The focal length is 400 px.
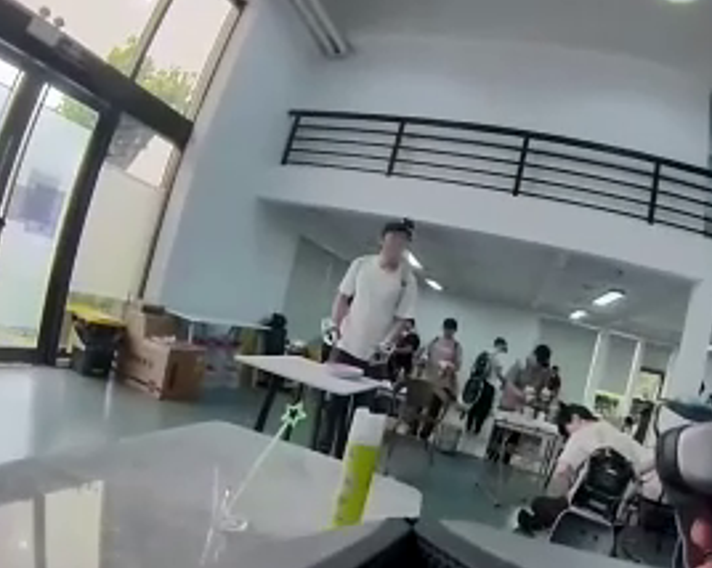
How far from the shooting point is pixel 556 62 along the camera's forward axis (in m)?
4.22

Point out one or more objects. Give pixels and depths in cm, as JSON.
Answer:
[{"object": "cup", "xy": [227, 508], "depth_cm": 63.7}]

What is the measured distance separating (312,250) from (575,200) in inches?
160.41

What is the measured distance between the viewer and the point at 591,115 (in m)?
4.00

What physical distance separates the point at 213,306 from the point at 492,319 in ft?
15.17

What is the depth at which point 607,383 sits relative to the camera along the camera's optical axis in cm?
621.9

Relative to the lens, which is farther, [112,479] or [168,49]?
[168,49]

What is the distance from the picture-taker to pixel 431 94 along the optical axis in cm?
473.5

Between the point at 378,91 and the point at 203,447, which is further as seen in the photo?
the point at 378,91

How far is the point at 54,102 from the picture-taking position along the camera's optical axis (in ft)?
9.47

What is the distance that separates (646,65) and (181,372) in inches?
241.67

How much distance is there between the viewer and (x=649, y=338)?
607.4 cm

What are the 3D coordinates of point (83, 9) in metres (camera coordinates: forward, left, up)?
(2.819, 2.363, 2.374)

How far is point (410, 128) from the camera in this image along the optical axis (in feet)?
15.64

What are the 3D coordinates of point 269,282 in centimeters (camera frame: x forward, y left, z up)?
(569.2, 122.6, 2.6)

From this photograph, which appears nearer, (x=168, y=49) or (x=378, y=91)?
(x=168, y=49)

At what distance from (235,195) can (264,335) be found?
1768 mm

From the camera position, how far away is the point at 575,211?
12.397 ft
